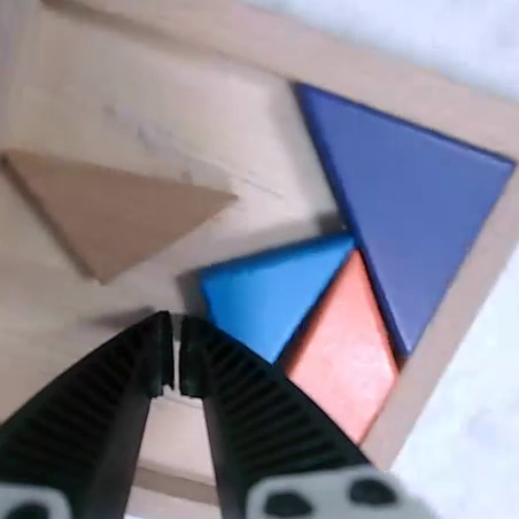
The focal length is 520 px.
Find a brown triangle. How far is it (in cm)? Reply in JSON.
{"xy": [114, 204], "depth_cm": 10.8}
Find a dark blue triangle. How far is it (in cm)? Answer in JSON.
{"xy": [411, 188], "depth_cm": 10.7}
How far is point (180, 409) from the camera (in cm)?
12.7
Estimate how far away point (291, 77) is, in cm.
10.1
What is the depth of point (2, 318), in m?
0.12
